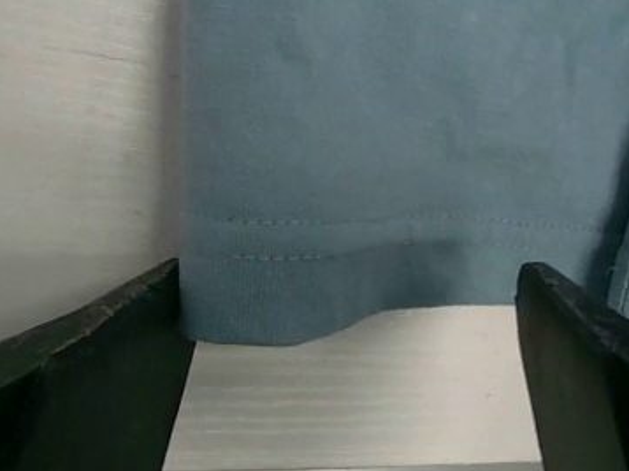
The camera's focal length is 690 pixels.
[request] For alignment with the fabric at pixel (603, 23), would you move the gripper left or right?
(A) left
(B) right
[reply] B
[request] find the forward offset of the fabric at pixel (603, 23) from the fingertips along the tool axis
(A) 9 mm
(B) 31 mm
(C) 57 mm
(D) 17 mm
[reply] C
